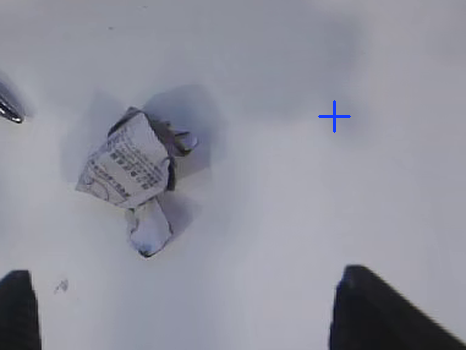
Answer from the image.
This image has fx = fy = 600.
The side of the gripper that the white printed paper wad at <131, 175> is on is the left.
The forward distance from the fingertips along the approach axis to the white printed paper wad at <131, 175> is 133 mm.
